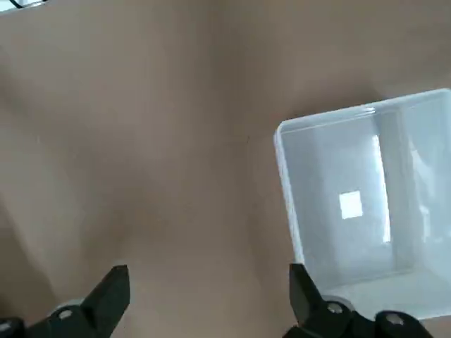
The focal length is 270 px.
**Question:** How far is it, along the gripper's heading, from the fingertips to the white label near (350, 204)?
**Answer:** 0.318 m.

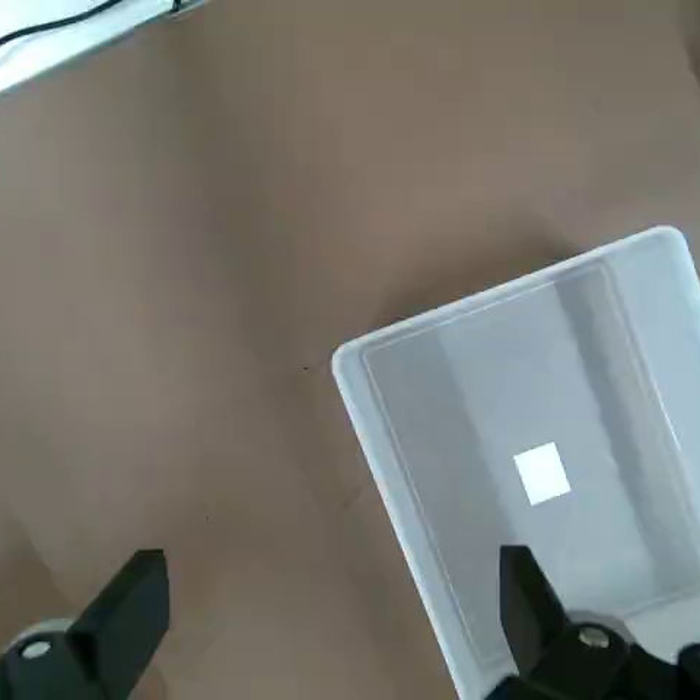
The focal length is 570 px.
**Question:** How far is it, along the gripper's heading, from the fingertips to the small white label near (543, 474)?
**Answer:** 0.308 m.

